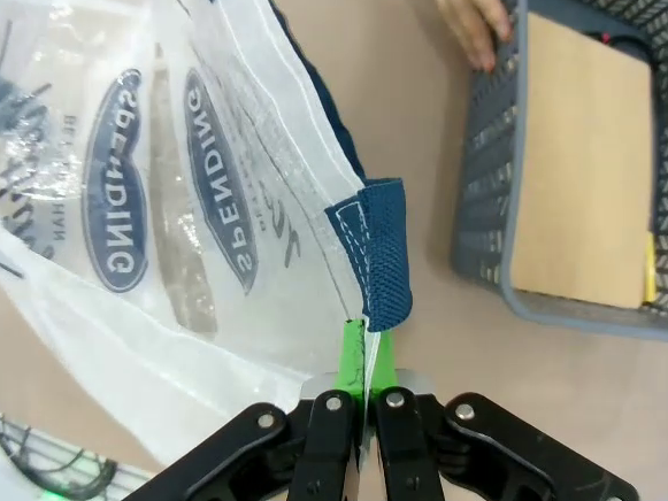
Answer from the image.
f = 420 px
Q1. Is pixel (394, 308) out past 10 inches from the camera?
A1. No.

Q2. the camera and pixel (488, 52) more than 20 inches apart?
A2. No.

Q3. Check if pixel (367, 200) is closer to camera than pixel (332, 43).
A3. Yes.

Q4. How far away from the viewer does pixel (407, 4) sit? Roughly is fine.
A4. 13 inches.

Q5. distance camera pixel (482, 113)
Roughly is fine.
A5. 11 inches.

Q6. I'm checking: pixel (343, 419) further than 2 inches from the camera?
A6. Yes.

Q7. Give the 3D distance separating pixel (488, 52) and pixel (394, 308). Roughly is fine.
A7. 8 inches.

